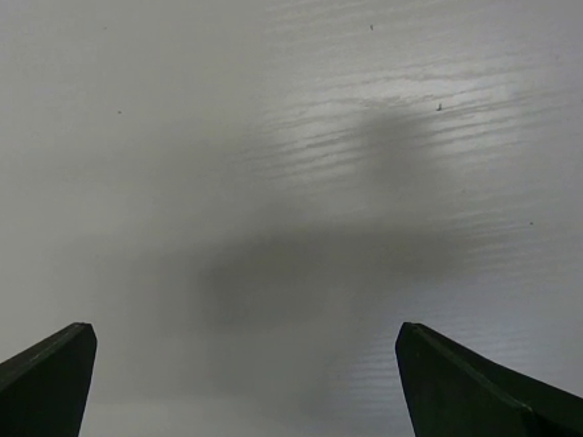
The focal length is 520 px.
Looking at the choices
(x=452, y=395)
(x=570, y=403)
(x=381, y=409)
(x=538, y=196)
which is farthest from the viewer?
(x=381, y=409)

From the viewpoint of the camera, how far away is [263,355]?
0.228 meters

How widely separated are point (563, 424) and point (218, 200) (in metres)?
0.167

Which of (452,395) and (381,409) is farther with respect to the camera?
(381,409)

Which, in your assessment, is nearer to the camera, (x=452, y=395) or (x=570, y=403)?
(x=570, y=403)

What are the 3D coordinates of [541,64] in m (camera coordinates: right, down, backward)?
(0.088, -0.055, -0.195)

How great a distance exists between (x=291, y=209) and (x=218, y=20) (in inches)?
3.19

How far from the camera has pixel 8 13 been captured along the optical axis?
8.97 inches

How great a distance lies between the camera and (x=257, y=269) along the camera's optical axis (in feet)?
0.732

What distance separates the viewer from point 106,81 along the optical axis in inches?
8.81

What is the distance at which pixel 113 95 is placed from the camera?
224mm

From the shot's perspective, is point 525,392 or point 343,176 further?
point 343,176

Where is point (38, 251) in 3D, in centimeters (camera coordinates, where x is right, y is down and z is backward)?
(-12.1, 1.6, -24.1)

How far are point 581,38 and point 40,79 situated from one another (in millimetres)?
216

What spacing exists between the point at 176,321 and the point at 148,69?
0.364 ft

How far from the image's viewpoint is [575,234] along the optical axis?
0.657ft

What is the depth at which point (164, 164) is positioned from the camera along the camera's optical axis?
22.4 cm

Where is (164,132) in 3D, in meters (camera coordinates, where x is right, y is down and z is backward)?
(-0.054, -0.036, -0.222)

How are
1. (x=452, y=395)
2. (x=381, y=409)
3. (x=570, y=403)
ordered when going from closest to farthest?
(x=570, y=403)
(x=452, y=395)
(x=381, y=409)

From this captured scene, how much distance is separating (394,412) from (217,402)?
0.262 ft

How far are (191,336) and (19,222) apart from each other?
100 mm

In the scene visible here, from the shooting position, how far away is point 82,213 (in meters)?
0.234

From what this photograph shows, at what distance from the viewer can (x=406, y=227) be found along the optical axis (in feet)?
0.690
